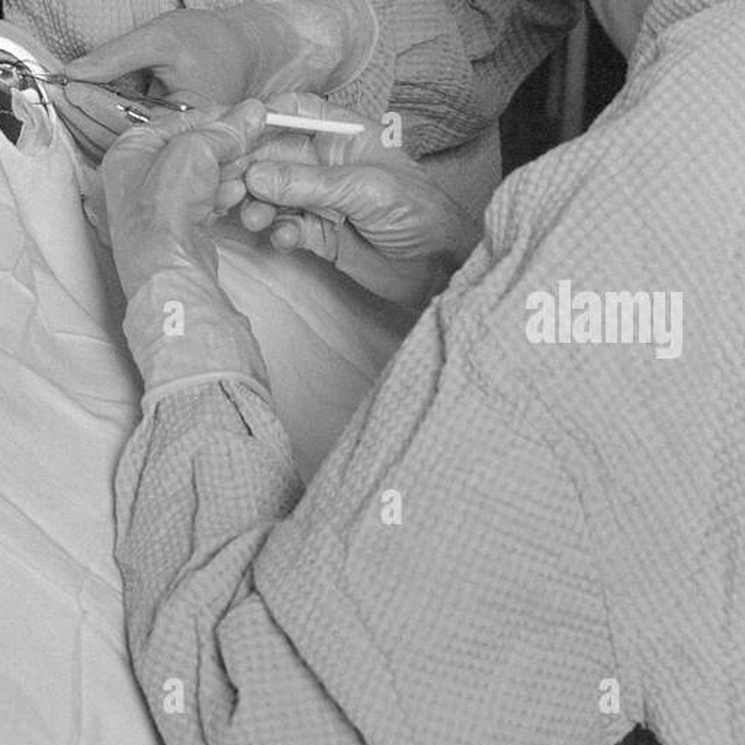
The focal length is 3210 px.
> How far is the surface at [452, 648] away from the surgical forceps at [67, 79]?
Just about 55.7cm.
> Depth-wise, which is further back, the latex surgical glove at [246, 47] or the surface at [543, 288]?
The more distant is the latex surgical glove at [246, 47].
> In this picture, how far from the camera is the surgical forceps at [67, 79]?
It's roughly 200.9cm from the lens.
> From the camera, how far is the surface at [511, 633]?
About 156.1cm.
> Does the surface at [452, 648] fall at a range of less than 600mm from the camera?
No
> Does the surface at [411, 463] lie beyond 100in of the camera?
No
